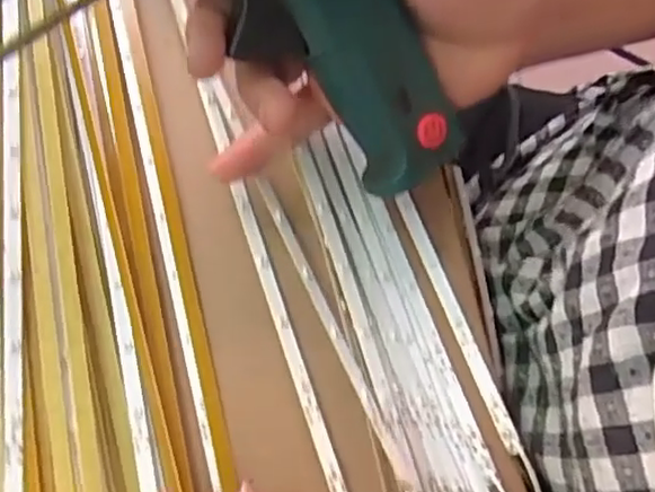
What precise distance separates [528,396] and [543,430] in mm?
19

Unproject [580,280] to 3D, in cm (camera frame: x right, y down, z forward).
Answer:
(8.0, 1.1, 24.5)

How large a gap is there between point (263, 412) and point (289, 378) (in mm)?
16

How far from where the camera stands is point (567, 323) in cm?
25.0

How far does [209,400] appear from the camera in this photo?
0.27 metres

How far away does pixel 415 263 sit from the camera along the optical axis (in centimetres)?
29.3

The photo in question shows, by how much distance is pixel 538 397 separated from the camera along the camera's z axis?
0.962 ft

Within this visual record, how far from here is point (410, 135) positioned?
0.864 ft

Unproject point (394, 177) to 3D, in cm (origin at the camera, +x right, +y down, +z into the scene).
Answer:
(2.3, -2.4, 26.5)

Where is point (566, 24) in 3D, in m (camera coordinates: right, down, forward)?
(0.090, -0.084, 0.288)

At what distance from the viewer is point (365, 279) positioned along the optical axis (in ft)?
0.93

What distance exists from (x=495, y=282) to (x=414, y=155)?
85 millimetres

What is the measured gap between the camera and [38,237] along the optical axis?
26.2cm

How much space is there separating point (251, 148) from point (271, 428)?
0.11m

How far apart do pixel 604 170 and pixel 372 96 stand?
0.281ft

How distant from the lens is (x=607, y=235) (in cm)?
23.5

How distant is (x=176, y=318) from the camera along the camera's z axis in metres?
0.28

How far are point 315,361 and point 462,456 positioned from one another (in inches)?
2.52
